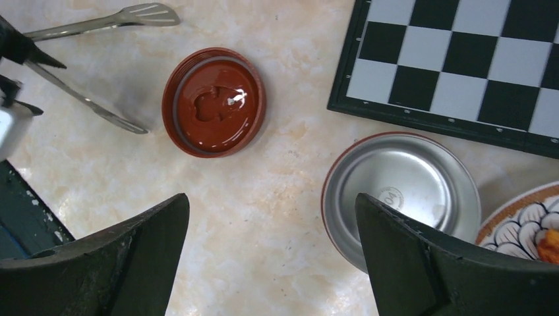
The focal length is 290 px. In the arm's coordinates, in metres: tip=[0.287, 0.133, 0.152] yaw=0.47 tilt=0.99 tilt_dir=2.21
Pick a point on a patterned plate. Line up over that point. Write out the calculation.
Patterned plate: pixel (513, 230)
Where the gripper would land: (309, 194)
Error right in the image ≈ 0.164 m
Error up in the image ≈ -0.027 m
Image right, in the arm's axes = (cos(yaw), sin(yaw)) = (cos(0.47), sin(0.47)) = (0.892, 0.453)
Image up, in the arm's axes = (-sin(yaw), cos(yaw)) = (-0.453, 0.892)
Move = error right × image right + error up × image up = 0.164 × (0.892, 0.453) + (-0.027) × (-0.453, 0.892) = (0.159, 0.050) m
Target = tip + move = (0.287, 0.133) + (0.159, 0.050) = (0.446, 0.183) m
Length of the move = √(0.159² + 0.050²) = 0.167 m
Lined up already (within 0.02 m)? 0.167 ≥ 0.02, so no
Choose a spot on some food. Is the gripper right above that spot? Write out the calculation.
Food: pixel (546, 243)
Where the gripper would land: (309, 194)
Error right in the image ≈ 0.182 m
Error up in the image ≈ -0.035 m
Image right, in the arm's axes = (cos(yaw), sin(yaw)) = (cos(0.47), sin(0.47)) = (0.892, 0.453)
Image up, in the arm's axes = (-sin(yaw), cos(yaw)) = (-0.453, 0.892)
Move = error right × image right + error up × image up = 0.182 × (0.892, 0.453) + (-0.035) × (-0.453, 0.892) = (0.178, 0.051) m
Target = tip + move = (0.287, 0.133) + (0.178, 0.051) = (0.465, 0.184) m
Length of the move = √(0.178² + 0.051²) = 0.185 m
Lined up (within 0.02 m)? 0.185 ≥ 0.02, so no
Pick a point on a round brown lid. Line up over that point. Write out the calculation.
Round brown lid: pixel (214, 95)
Where the gripper would land: (309, 194)
Error right in the image ≈ -0.101 m
Error up in the image ≈ 0.106 m
Image right, in the arm's axes = (cos(yaw), sin(yaw)) = (cos(0.47), sin(0.47)) = (0.892, 0.453)
Image up, in the arm's axes = (-sin(yaw), cos(yaw)) = (-0.453, 0.892)
Move = error right × image right + error up × image up = -0.101 × (0.892, 0.453) + 0.106 × (-0.453, 0.892) = (-0.138, 0.049) m
Target = tip + move = (0.287, 0.133) + (-0.138, 0.049) = (0.149, 0.182) m
Length of the move = √((-0.138)² + 0.049²) = 0.146 m
Lined up already (within 0.02 m)? 0.146 ≥ 0.02, so no
